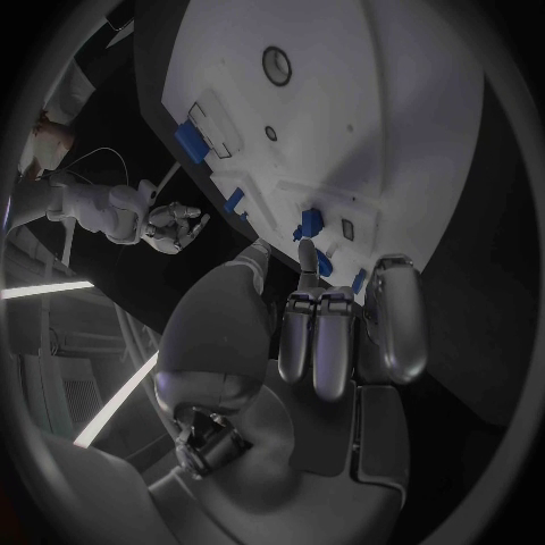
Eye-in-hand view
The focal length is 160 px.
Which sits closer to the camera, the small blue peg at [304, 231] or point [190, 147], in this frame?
small blue peg at [304, 231]
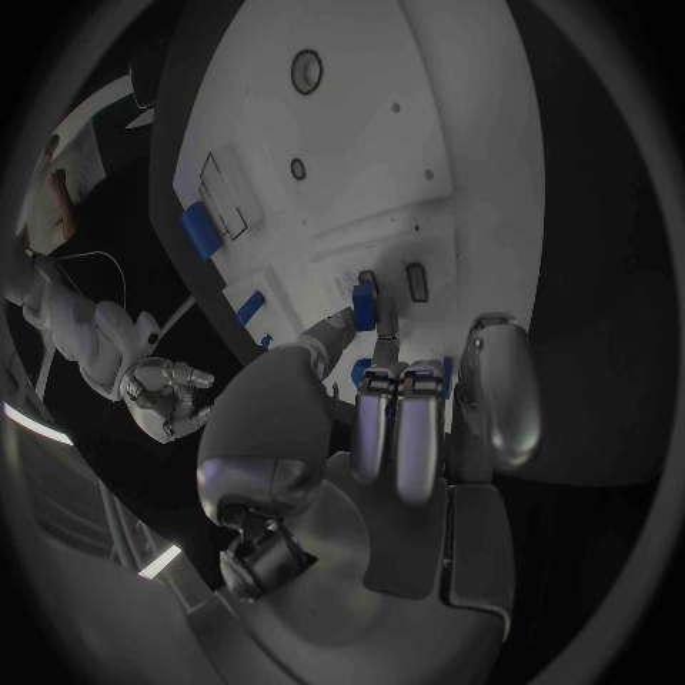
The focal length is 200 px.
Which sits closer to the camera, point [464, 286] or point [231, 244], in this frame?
point [464, 286]
